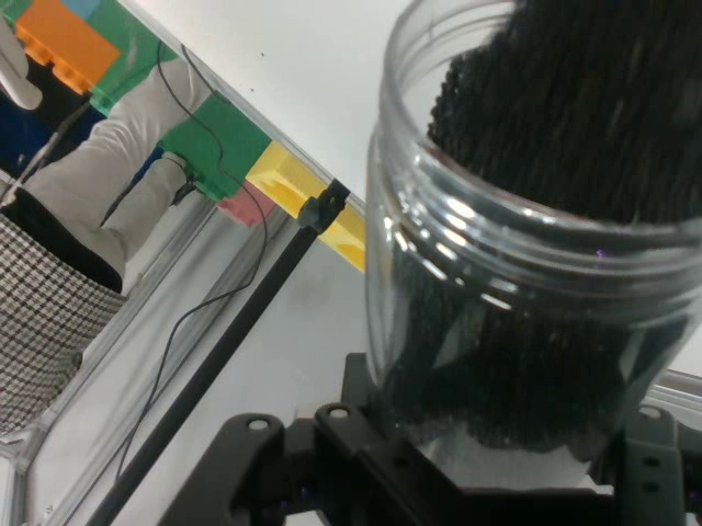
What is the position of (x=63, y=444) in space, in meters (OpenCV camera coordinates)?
(-1.103, 0.697, 2.564)

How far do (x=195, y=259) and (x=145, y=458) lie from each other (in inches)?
90.31

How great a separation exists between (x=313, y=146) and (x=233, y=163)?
170.4cm

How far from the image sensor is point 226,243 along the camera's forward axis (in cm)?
272.6

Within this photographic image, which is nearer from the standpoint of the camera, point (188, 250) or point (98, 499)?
point (98, 499)

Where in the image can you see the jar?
[528,240]

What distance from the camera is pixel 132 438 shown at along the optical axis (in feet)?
6.903

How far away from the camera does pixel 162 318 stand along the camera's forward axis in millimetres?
2699

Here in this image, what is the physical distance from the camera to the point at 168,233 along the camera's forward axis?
11.069ft

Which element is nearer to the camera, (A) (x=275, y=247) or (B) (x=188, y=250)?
(A) (x=275, y=247)

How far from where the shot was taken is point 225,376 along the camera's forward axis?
183.0 cm

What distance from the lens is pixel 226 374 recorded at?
1.834m

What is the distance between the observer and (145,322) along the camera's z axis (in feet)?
9.222

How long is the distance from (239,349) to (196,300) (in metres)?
0.752

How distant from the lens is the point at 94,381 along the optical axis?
276.9 centimetres

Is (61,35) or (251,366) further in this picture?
(61,35)

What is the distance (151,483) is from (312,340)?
2.018ft

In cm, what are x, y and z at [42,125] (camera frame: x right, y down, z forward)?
(-114.5, -51.1, 248.2)
